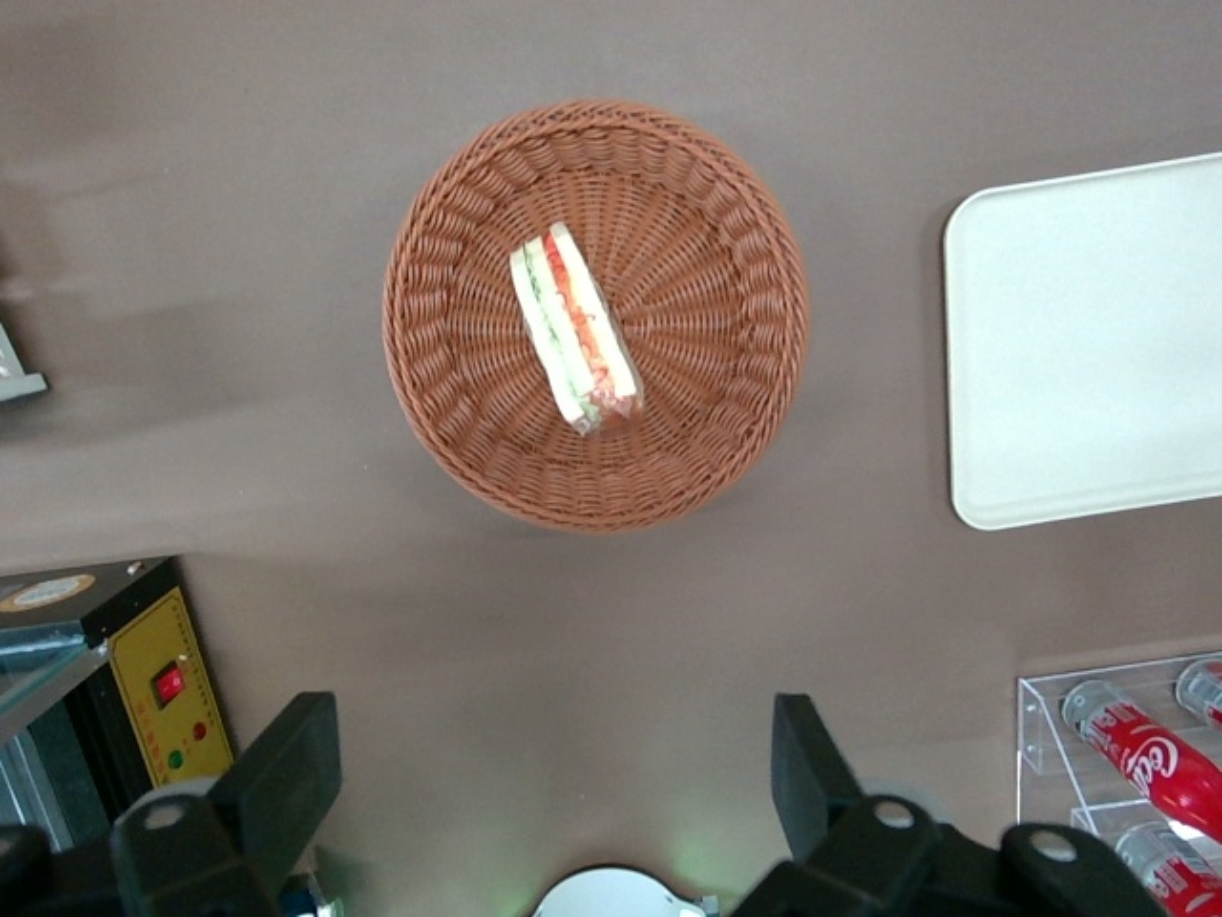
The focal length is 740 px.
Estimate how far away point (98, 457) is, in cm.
58.1
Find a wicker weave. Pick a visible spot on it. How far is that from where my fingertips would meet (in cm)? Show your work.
Where the fingertips would meet: pixel (561, 705), depth: about 16.3 cm
Wicker weave: pixel (684, 239), depth: about 53.1 cm
Forward = object depth - fingertip depth = 53.1 - 16.3 = 36.8 cm
Right of the fingertips: about 6.1 cm
Down from the fingertips: about -21.6 cm
Total distance = sqrt(forward^2 + right^2 + down^2) = sqrt(36.8^2 + 6.1^2 + (-21.6)^2) = 43.1 cm
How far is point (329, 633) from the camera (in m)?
0.626
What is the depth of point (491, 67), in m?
0.511
